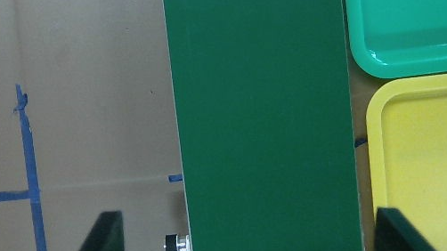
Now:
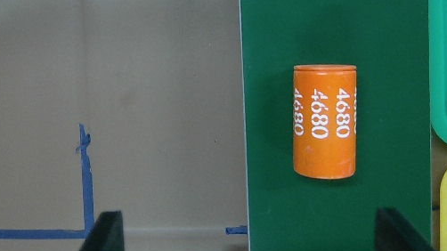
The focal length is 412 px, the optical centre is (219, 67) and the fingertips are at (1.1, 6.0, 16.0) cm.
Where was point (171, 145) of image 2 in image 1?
[108, 99]
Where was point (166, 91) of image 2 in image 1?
[100, 45]
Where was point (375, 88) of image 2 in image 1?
[291, 32]
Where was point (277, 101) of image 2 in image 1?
[201, 51]
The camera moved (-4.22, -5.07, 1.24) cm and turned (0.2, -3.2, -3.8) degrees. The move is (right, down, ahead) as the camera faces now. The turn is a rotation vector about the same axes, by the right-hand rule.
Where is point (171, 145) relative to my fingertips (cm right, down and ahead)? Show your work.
Same point in image 1: (108, 99)
Lens distortion: small
Corrected for the turn = (108, 99) rotated by (-0.2, 3.2, 3.8) degrees = (130, 93)
Parallax in y = 93 − 145 = -52 px
Pixels from centre = 93 − 67 = 26 px
Depth = (focal length × move down − pixels from centre × move ahead) ÷ parallax = (412 × (-5.07) − 26 × 1.24) ÷ (-52) = (-2088.84 − 32.24) ÷ (-52) = -2121.08 ÷ (-52) = 40.8 cm
Right of the camera = (x − centre x) × depth ÷ focal length = (171 − 219) × 40.8 ÷ 412 = -4.8 cm
Down from the camera = (y − centre y) × depth ÷ focal length = (145 − 67) × 40.8 ÷ 412 = 7.7 cm
From the fingertips = (right, down, depth) − fingertips = (-4.8, 7.7, 40.8) − (1.1, 6.0, 16.0) = (-5.9, 1.7, 24.8) cm
Between the fingers? no
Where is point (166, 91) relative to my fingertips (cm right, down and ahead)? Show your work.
Same point in image 1: (100, 45)
Lens distortion: small
Corrected for the turn = (100, 45) rotated by (-0.2, 3.2, 3.8) degrees = (126, 40)
Parallax in y = 40 − 91 = -51 px
Pixels from centre = 40 − 67 = -27 px
Depth = (focal length × move down − pixels from centre × move ahead) ÷ parallax = (412 × (-5.07) − (-27) × 1.24) ÷ (-51) = (-2088.84 − (-33.48)) ÷ (-51) = -2055.36 ÷ (-51) = 40.3 cm
Right of the camera = (x − centre x) × depth ÷ focal length = (166 − 219) × 40.3 ÷ 412 = -5.2 cm
Down from the camera = (y − centre y) × depth ÷ focal length = (91 − 67) × 40.3 ÷ 412 = 2.3 cm
From the fingertips = (right, down, depth) − fingertips = (-5.2, 2.3, 40.3) − (1.1, 6.0, 16.0) = (-6.3, -3.7, 24.3) cm
Between the fingers? no
